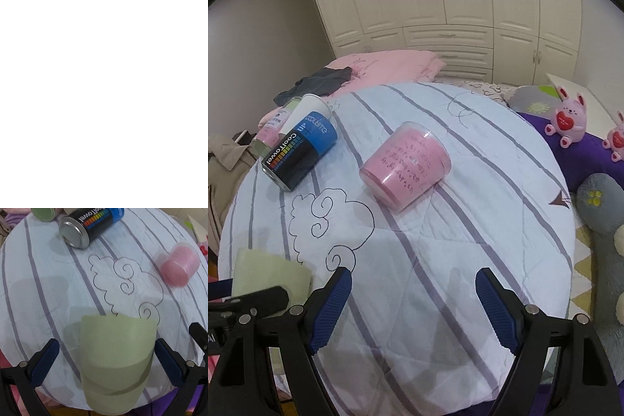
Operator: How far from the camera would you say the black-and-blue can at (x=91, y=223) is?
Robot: About 124mm from the camera.
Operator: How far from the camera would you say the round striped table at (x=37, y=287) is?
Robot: About 145mm from the camera.
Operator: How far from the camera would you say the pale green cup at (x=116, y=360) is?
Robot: About 87mm from the camera.
